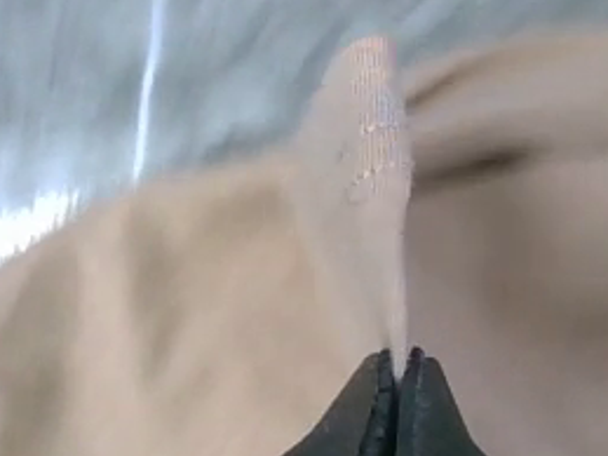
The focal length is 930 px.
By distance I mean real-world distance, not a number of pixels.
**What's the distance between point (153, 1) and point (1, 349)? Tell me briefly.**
Straight line: 4.2 in.

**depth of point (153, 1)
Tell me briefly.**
I'd say 10.8 in.

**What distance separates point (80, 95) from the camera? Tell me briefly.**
Approximately 10.8 in.

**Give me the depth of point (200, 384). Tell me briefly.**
Somewhere near 10.5 in.

